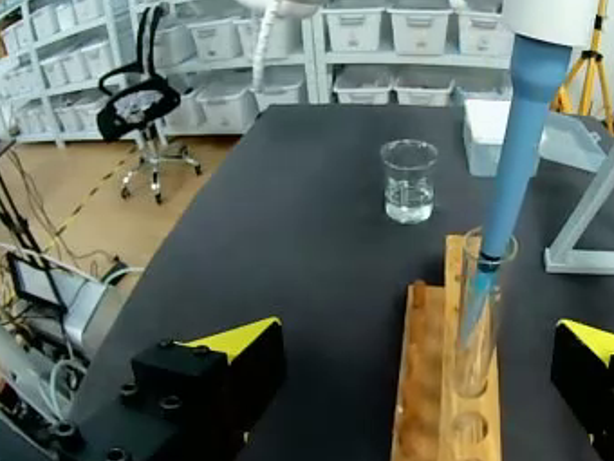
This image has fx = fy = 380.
[request] Checking: how far is the spot at (x=167, y=96) from my camera right now? Round it. Write numbers in words.
[reply] one hundred eighty centimetres
[request] The spot at (x=416, y=149) is how far from the camera? Round it. Write numbers in words.
[reply] forty-three centimetres
[request] How much distance separates the camera from the spot at (x=479, y=206)? Round it. Write numbers in words.
[reply] forty-five centimetres
[request] From where this photo was taken, how far away is the spot at (x=517, y=427)? Round it. Write numbers in words.
[reply] twenty-four centimetres
